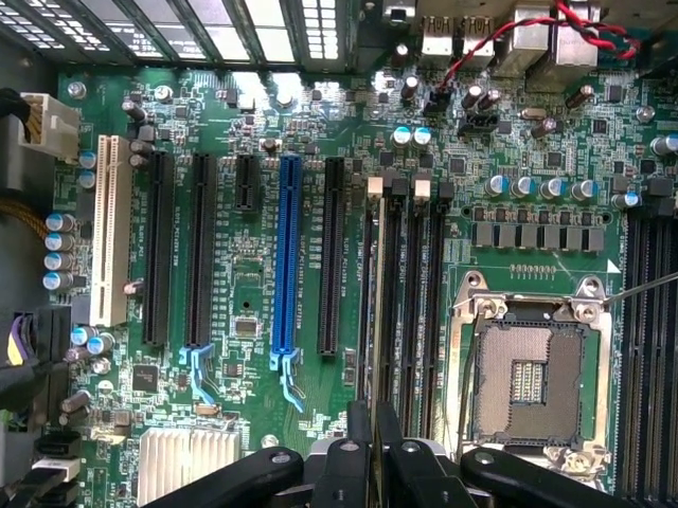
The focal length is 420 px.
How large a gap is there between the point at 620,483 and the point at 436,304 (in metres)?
0.122

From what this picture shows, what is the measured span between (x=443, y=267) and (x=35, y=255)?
19.3cm

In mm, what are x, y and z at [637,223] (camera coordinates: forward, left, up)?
(191, -139, 16)

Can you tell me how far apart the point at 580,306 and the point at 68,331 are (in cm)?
24.1

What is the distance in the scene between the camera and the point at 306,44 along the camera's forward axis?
0.574 ft

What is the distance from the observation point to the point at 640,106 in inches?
7.73

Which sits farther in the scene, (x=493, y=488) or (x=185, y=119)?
(x=185, y=119)

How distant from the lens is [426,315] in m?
0.197

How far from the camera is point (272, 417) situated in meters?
0.199

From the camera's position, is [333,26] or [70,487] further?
[70,487]

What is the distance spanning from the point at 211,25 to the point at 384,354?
15.9cm

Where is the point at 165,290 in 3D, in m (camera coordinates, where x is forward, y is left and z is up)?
(0.197, 0.082, -0.015)

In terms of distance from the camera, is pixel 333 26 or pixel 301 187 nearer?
pixel 333 26

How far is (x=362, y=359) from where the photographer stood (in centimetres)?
19.8

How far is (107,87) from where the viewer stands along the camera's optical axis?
19.9 cm

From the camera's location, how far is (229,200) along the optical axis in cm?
20.0

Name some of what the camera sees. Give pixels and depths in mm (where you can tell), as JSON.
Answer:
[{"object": "ram", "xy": [378, 308]}, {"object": "open CPU socket", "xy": [530, 380], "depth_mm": 196}]

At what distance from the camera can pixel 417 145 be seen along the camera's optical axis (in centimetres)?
19.4
